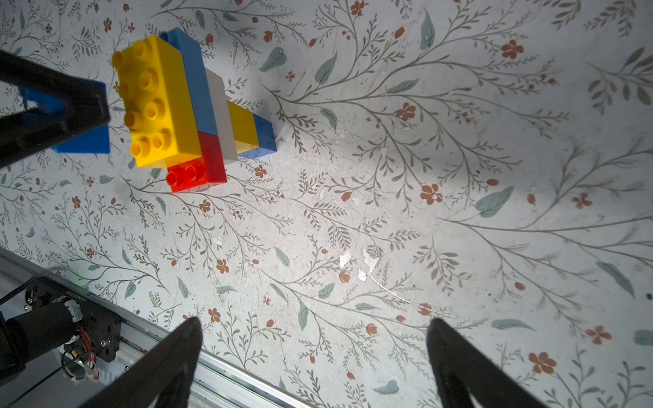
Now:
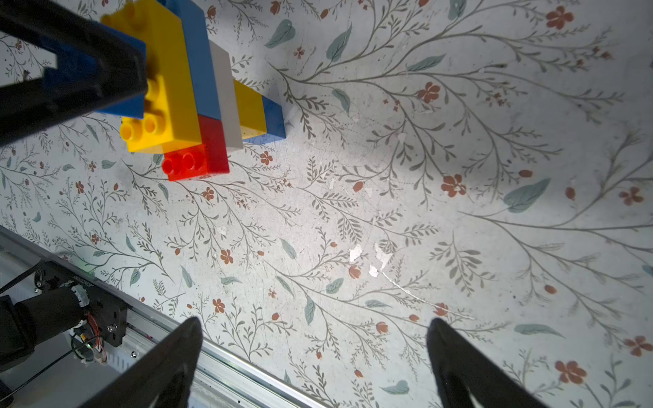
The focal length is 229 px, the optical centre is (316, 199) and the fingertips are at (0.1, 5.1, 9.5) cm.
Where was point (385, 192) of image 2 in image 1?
[370, 201]
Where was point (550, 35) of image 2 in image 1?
[506, 63]
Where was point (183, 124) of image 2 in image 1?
[186, 140]
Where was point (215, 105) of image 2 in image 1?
[212, 123]
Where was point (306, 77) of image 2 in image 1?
[296, 98]
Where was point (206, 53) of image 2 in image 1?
[203, 78]
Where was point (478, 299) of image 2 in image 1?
[457, 298]
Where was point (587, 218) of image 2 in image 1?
[546, 221]
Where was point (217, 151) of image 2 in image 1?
[216, 163]
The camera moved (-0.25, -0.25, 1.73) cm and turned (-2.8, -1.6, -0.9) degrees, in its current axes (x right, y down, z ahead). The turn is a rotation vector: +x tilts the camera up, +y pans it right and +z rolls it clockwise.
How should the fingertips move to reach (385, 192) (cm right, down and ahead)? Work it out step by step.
Match in image 1: (370, 201)
Lens distortion: small
Without the rotation = (370, 201) rotated by (2.8, 1.6, 0.9) degrees = (377, 191)
Disparity in x = 377 - 385 = -8 px, too small to triangulate
Depth ≈ 21.2 cm
Right of the camera = (x - centre x) * depth / focal length = (385 - 316) * 21.2 / 229 = 6.4 cm
Down from the camera = (y - centre y) * depth / focal length = (192 - 199) * 21.2 / 229 = -0.6 cm
From the fingertips = (right, down, depth) - fingertips = (6.4, -0.6, 21.2) - (0.1, 5.1, 9.5) = (6.3, -5.7, 11.7) cm
Between the fingers? no
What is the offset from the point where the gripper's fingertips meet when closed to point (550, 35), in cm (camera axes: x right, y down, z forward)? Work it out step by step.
Match in image 1: (506, 63)
Lens distortion: small
Without the rotation = (506, 63) rotated by (2.8, 1.6, 0.9) degrees = (526, 47)
Disparity in x = 526 - 550 = -24 px
Pixels from centre = 526 - 316 = 210 px
Depth = (focal length * move right - pixels from centre * move ahead) / disparity = (229 * (-0.25) - 210 * 1.73) / (-24) = (-57.25 - 363.3) / (-24) = -420.55 / (-24) = 17.5 cm
Right of the camera ≈ 18.0 cm
Down from the camera ≈ -11.8 cm
From the fingertips = (right, down, depth) - fingertips = (18.0, -11.8, 17.5) - (0.1, 5.1, 9.5) = (17.9, -16.9, 8.0) cm
Between the fingers? no
